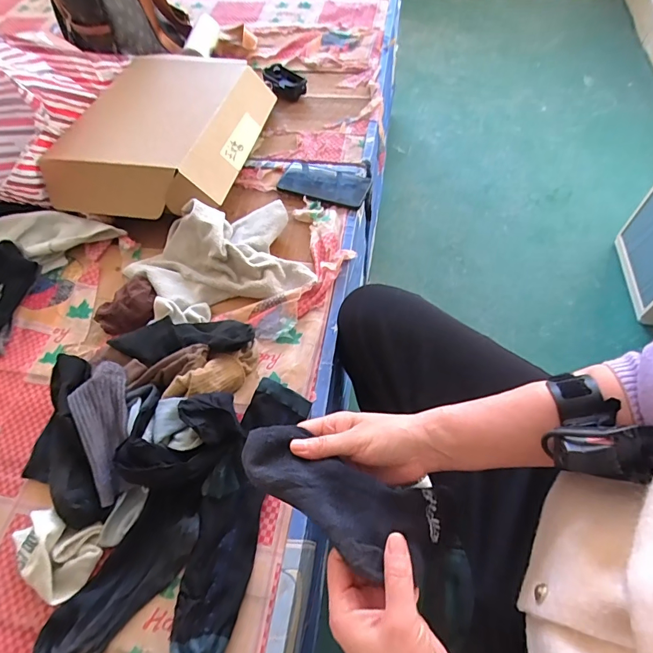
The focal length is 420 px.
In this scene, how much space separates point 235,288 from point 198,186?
0.634ft

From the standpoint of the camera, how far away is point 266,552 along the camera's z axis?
46.4 cm

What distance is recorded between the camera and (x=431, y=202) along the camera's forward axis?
1476 millimetres

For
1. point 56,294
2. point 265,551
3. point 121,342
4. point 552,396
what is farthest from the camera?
point 56,294

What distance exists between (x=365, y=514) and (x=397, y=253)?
3.577 ft

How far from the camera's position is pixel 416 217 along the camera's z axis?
1.434 metres

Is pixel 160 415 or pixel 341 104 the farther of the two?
pixel 341 104

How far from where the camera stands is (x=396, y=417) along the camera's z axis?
0.382 m

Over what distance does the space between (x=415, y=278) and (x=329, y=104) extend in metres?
0.593

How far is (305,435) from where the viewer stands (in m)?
0.389

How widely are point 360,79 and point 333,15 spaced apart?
26.5 centimetres

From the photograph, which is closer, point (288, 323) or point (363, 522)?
point (363, 522)

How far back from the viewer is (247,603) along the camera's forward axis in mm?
444

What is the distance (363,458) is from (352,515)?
0.163 feet

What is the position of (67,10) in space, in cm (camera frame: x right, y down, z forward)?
(-52.3, -63.8, 84.4)

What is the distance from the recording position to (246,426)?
52.7cm

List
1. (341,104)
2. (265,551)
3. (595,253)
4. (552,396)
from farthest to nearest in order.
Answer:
(595,253)
(341,104)
(265,551)
(552,396)

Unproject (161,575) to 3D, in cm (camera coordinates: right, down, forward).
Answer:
(-17.6, 26.6, 44.5)

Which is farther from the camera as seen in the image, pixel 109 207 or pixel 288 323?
pixel 109 207

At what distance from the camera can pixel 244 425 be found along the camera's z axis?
527 millimetres

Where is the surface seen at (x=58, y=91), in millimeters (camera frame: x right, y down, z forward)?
(-457, -401, 712)

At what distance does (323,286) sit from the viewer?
63.3 cm

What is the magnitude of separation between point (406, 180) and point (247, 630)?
1.418 m
